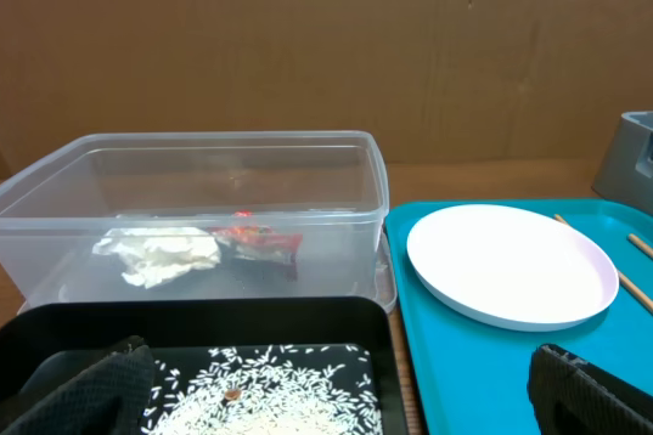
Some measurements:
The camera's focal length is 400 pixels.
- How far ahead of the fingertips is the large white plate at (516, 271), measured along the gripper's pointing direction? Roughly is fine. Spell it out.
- twenty-five centimetres
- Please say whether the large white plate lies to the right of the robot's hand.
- yes
